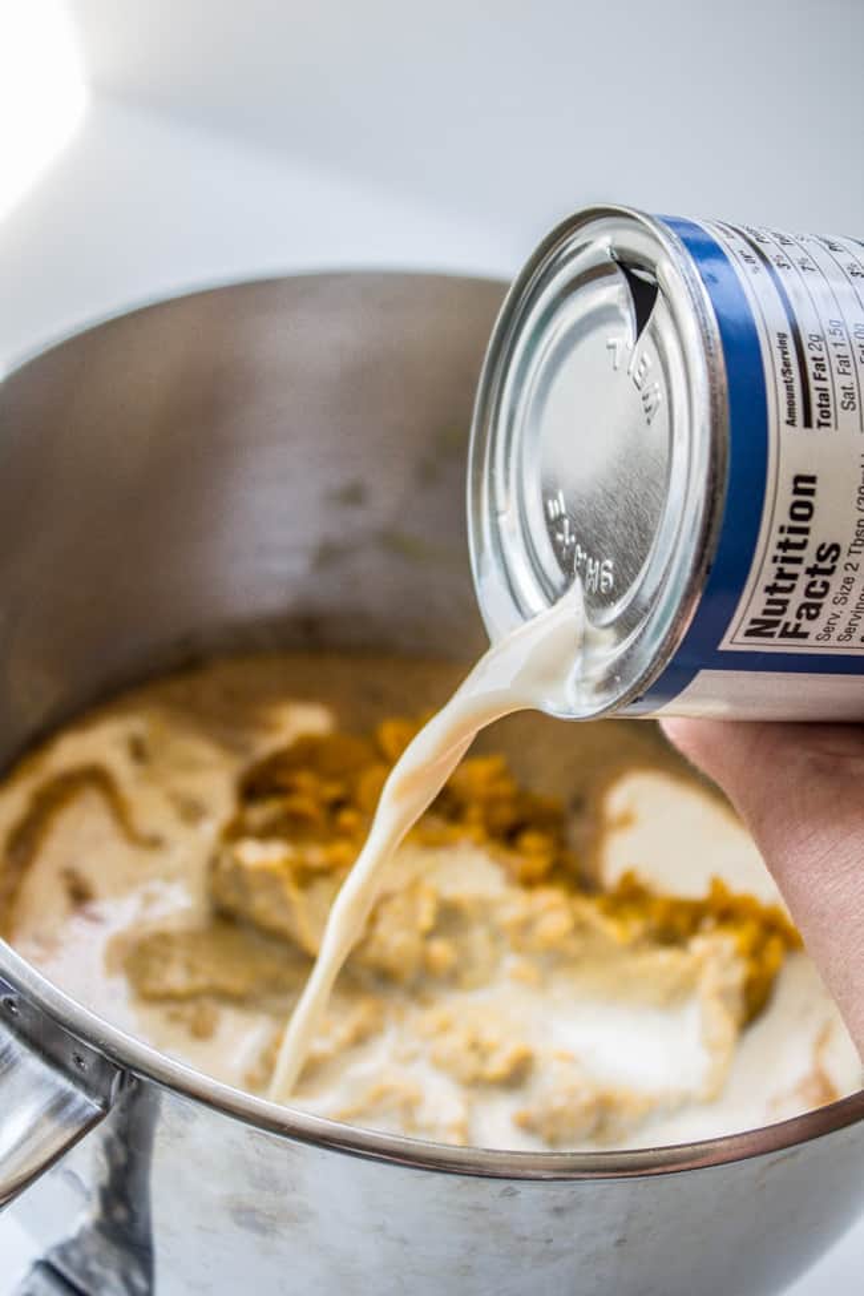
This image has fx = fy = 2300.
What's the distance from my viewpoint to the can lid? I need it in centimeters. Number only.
33.4
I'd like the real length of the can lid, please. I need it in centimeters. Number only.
7.3
